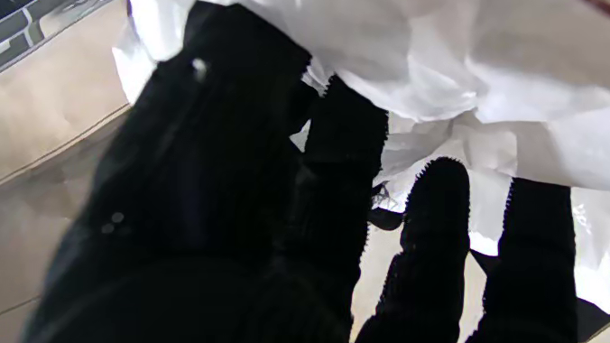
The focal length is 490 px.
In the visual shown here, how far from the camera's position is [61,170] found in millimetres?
880

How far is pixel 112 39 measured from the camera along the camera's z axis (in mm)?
928

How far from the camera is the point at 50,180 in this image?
0.873m

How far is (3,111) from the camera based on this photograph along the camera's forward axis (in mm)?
951

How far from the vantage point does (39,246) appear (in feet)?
2.617

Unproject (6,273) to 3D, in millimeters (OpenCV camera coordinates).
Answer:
(-422, 142, 781)

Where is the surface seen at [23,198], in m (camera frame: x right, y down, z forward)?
(-0.450, 0.038, 0.866)

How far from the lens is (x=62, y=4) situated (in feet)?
3.267

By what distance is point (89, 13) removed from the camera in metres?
0.957

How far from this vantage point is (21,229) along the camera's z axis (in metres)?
0.825

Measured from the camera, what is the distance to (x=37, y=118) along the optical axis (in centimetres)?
93.1
